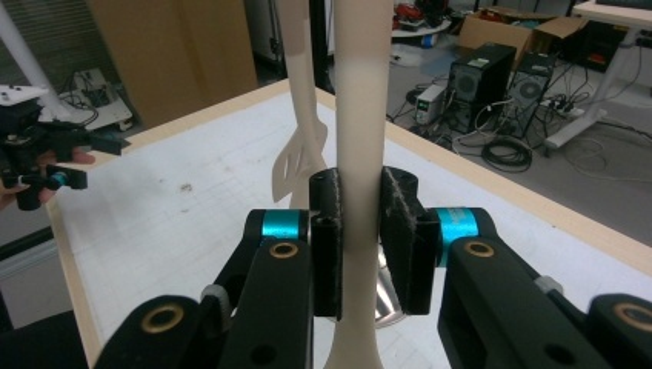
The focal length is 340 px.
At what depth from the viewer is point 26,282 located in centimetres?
117.0

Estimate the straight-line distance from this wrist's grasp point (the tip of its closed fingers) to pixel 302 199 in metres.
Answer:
0.20

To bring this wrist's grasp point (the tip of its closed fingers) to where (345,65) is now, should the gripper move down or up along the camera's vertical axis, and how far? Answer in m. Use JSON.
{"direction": "up", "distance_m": 0.038}

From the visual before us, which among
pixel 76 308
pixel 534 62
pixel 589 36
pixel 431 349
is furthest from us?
pixel 589 36

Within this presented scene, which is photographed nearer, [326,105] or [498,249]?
[498,249]

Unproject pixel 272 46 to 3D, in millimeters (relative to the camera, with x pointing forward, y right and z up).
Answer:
(2258, -363, 925)

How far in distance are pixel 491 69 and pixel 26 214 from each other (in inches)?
85.79

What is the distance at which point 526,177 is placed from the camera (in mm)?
1487

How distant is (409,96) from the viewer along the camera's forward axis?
6.840 ft

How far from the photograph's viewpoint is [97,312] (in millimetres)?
376

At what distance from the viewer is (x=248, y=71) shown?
2083mm

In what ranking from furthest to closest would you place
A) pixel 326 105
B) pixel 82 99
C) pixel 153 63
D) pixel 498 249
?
pixel 82 99 → pixel 153 63 → pixel 326 105 → pixel 498 249

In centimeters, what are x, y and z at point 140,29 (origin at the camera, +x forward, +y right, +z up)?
(165.7, -92.9, 76.7)

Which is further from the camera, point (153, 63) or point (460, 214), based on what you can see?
point (153, 63)

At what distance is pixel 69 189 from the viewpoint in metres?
0.55

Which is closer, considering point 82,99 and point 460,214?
point 460,214

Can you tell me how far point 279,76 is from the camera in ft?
7.81

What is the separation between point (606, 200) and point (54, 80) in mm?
3070

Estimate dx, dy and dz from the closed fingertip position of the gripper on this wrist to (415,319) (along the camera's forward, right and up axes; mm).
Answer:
(241, 86, -137)

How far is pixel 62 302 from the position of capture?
3.645ft

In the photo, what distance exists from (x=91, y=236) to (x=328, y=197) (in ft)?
1.66

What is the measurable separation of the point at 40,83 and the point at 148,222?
1966 millimetres

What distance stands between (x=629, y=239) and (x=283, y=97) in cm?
65.5

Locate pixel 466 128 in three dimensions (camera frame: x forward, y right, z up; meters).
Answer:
(1.726, 0.725, 0.285)

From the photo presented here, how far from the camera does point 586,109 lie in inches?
66.59

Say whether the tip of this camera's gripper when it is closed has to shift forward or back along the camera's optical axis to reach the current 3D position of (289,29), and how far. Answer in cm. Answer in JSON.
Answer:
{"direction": "forward", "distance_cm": 8.2}

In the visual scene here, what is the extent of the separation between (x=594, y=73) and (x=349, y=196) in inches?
116.59
